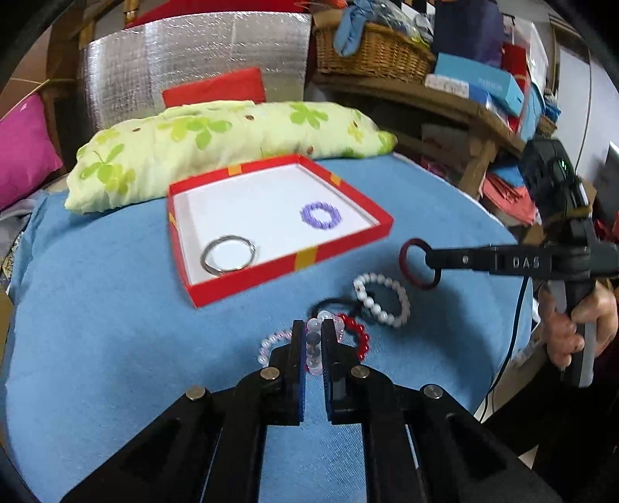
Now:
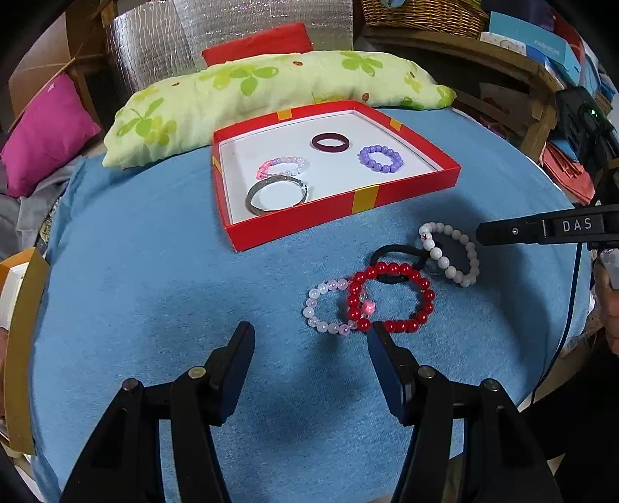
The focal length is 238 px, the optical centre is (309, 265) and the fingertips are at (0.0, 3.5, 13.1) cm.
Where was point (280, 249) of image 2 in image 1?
[233, 305]
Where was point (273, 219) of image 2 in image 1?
[226, 279]
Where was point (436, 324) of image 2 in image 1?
[373, 360]
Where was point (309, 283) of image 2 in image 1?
[261, 334]
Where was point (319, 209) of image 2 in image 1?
[266, 268]
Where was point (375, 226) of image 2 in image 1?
[315, 281]
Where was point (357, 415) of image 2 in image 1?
[314, 440]
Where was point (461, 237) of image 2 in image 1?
[393, 284]
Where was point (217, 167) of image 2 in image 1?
[174, 224]
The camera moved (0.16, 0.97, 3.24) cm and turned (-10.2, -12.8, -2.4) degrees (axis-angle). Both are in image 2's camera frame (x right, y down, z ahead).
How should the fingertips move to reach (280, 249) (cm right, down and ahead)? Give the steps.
Same point in image 1: (233, 305)
Lens distortion: too large to triangulate
Depth: about 20.5 cm
Right of the camera = (x - centre x) * depth / focal length = (280 - 309) * 20.5 / 238 = -2.5 cm
Down from the camera = (y - centre y) * depth / focal length = (249 - 265) * 20.5 / 238 = -1.4 cm
Offset = (right, down, depth) - fingertips = (-2.5, -1.4, 20.5) - (0.0, 3.5, 13.1) = (-2.5, -4.9, 7.4) cm
Between the fingers? no
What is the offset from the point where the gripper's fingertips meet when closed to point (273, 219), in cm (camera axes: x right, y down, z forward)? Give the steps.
Same point in image 1: (226, 279)
Lens distortion: too large to triangulate
Depth: about 19.2 cm
Right of the camera = (x - centre x) * depth / focal length = (273 - 309) * 19.2 / 238 = -2.9 cm
Down from the camera = (y - centre y) * depth / focal length = (219 - 265) * 19.2 / 238 = -3.7 cm
Offset = (right, down, depth) - fingertips = (-2.9, -3.7, 19.2) - (0.0, 3.5, 13.1) = (-2.9, -7.2, 6.1) cm
Between the fingers? no
